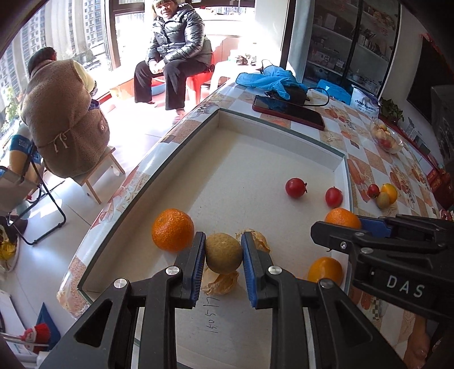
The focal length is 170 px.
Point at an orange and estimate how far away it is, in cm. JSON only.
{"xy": [172, 230], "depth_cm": 13.0}
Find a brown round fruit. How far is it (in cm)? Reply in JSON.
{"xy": [223, 250], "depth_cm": 10.2}
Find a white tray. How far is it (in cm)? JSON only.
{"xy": [227, 176], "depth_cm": 20.9}
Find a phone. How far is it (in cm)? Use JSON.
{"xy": [283, 109], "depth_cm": 32.2}
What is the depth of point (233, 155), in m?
0.23
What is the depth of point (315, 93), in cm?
45.2
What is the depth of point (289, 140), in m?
0.24
